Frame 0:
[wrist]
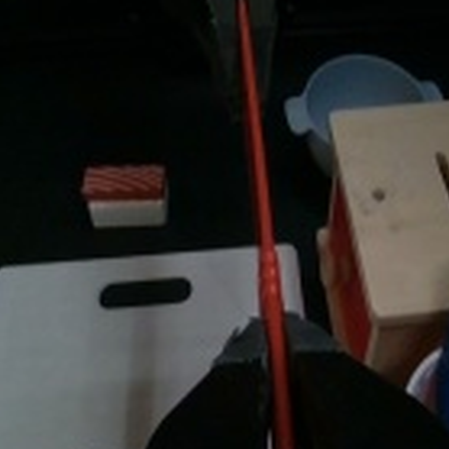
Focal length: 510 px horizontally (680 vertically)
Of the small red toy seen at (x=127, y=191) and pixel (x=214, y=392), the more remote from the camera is the small red toy seen at (x=127, y=191).
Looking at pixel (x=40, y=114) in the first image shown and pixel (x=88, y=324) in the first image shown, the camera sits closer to pixel (x=88, y=324) in the first image shown.
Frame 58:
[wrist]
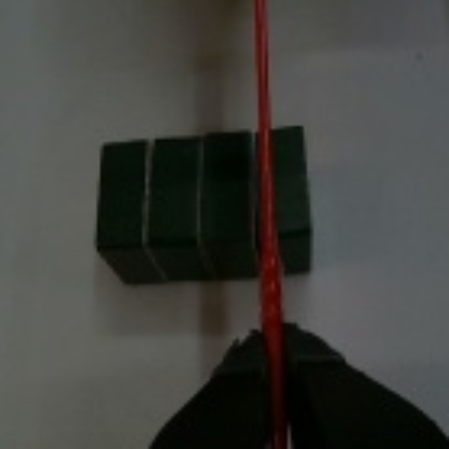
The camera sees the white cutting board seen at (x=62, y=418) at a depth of 0.225m.
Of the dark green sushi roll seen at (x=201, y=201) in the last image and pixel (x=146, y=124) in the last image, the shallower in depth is the dark green sushi roll seen at (x=201, y=201) in the last image.
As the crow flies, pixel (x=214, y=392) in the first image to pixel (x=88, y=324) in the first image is 0.345m.
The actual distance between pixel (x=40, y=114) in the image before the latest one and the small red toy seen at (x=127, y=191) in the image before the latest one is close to 0.166m.
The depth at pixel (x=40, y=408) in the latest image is 0.228m.
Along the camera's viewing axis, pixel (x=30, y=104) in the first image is 0.575m out.
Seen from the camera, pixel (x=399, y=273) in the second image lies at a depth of 0.222m.
